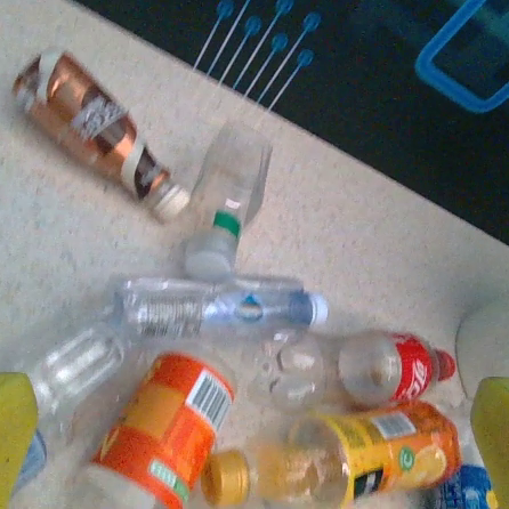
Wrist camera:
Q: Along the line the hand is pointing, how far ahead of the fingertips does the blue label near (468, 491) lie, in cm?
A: 14.5 centimeters
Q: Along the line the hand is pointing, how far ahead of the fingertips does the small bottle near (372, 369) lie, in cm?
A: 19.5 centimeters
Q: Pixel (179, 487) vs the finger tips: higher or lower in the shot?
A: lower
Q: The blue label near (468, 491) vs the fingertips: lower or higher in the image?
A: lower
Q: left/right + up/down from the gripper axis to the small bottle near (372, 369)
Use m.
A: 0.094 meters to the right / 0.178 meters down
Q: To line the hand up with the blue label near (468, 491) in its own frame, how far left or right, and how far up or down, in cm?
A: 16.5 centimeters to the right / 25.3 centimeters down
